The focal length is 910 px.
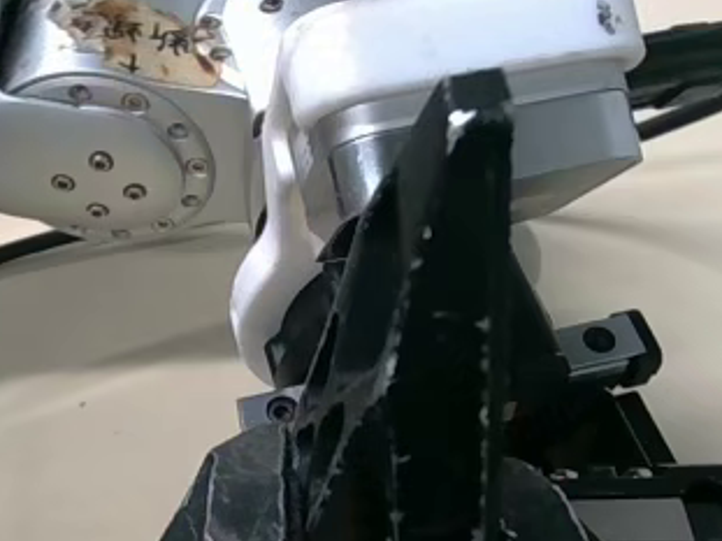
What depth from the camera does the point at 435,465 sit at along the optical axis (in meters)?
0.07

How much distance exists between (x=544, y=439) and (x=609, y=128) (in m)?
0.06

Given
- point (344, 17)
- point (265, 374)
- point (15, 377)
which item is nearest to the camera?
point (344, 17)

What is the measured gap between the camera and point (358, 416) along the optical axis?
66mm

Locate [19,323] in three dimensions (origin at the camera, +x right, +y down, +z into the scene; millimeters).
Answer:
(-95, 15, 249)

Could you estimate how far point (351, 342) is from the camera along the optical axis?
70mm

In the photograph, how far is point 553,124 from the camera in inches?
4.48

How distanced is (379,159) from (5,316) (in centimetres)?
17.4

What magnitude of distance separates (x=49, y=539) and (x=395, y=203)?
0.15m

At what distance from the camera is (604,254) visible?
10.37 inches

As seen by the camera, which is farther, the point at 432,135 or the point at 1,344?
the point at 1,344

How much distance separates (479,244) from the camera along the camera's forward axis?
6.6cm

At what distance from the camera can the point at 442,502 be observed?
0.07 m

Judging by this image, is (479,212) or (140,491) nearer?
(479,212)

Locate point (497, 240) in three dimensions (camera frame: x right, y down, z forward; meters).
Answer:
(0.010, -0.002, 0.066)

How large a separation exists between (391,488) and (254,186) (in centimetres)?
15.6

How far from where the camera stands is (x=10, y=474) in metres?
0.21

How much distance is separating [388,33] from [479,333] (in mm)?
58

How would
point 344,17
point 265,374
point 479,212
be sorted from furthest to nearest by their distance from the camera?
1. point 265,374
2. point 344,17
3. point 479,212

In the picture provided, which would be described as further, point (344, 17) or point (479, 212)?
point (344, 17)

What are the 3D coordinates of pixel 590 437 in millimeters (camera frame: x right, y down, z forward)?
(38, 28, 151)

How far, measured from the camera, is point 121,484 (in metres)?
0.20
